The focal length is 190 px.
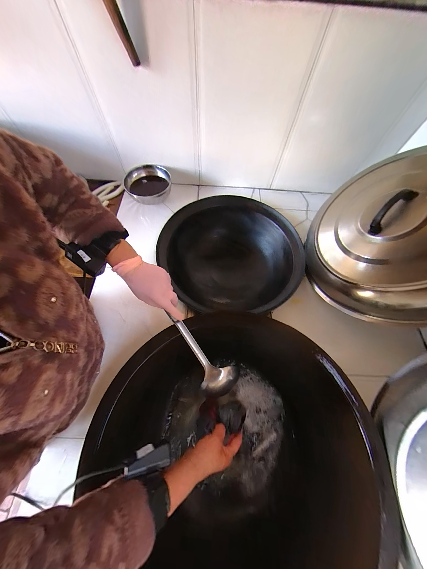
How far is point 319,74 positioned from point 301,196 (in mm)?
332

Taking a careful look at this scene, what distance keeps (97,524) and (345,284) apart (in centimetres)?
62.0

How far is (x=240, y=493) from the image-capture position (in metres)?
0.465

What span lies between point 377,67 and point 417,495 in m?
1.042

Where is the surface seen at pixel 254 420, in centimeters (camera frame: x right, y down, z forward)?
(11.6, 38.8, 54.0)

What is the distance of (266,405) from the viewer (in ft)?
1.822

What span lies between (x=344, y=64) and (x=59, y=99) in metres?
0.821

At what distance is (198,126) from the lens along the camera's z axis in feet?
1.931

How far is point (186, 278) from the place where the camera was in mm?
662

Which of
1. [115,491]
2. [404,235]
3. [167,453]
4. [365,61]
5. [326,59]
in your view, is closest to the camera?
[115,491]

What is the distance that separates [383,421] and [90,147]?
1102 millimetres

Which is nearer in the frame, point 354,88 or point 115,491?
point 115,491

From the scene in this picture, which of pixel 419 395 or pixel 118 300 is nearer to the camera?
pixel 419 395

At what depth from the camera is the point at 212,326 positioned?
1.698 ft

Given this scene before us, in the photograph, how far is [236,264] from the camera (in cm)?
75.2

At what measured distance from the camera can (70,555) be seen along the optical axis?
20.9 cm

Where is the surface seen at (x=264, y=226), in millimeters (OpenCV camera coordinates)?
(192, -220, 718)

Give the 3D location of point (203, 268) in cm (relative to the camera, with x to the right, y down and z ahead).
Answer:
(-3.8, -5.9, 71.0)

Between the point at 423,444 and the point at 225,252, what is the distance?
0.666 meters

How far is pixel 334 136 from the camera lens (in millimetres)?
732

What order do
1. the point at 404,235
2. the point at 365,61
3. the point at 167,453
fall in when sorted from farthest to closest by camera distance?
the point at 365,61
the point at 404,235
the point at 167,453

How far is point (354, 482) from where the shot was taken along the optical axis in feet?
1.425

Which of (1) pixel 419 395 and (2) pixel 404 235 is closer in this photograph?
(1) pixel 419 395
